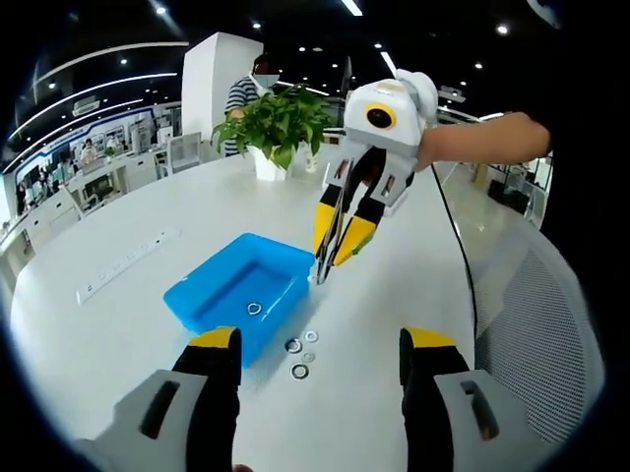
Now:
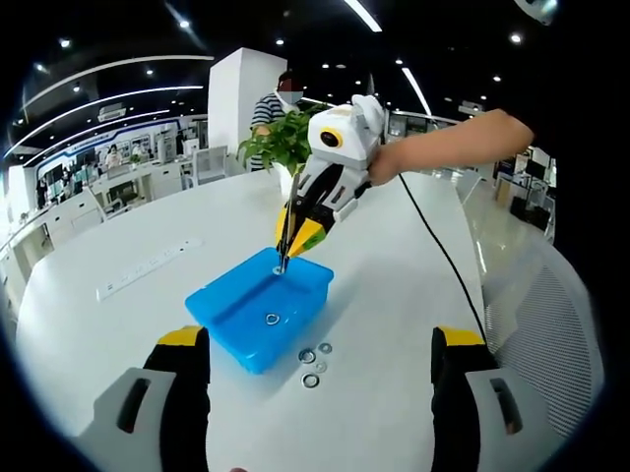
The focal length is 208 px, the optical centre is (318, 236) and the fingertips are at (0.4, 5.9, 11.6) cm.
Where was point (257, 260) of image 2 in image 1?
[235, 247]
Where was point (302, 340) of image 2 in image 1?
[287, 329]
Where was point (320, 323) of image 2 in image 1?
[304, 310]
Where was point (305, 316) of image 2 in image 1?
[288, 303]
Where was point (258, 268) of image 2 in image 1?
[237, 256]
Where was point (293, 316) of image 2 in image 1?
[276, 304]
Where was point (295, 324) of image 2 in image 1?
[279, 313]
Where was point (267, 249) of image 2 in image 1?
[245, 235]
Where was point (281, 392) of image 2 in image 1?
[269, 385]
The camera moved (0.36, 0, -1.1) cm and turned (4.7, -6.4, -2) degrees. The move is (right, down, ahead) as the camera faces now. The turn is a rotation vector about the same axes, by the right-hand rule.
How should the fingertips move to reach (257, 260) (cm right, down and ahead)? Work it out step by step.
Same point in image 1: (235, 247)
Lens distortion: small
With the camera's turn undone = (235, 247) rotated by (-4.7, 6.4, 2) degrees = (260, 261)
Disparity in x = 260 − 257 = 3 px, too small to triangulate
Estimated depth ≈ 30.8 cm
Right of the camera ≈ -9.4 cm
Down from the camera ≈ 3.6 cm
Offset = (right, down, depth) − fingertips = (-9.4, 3.6, 30.8) − (0.4, 5.9, 11.6) = (-9.8, -2.3, 19.2) cm
Would the fingertips close on that exact spot? no
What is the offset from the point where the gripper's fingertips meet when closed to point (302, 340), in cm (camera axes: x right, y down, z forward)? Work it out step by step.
Same point in image 1: (287, 329)
Lens distortion: small
With the camera's turn undone = (287, 329) rotated by (-4.7, 6.4, 2) degrees = (306, 348)
Disparity in y = 348 − 340 = 8 px, too small to triangulate
Estimated depth ≈ 23.4 cm
Right of the camera ≈ -2.0 cm
Down from the camera ≈ 12.9 cm
Offset = (right, down, depth) − fingertips = (-2.0, 12.9, 23.4) − (0.4, 5.9, 11.6) = (-2.4, 7.0, 11.8) cm
Would the fingertips close on that exact spot? no
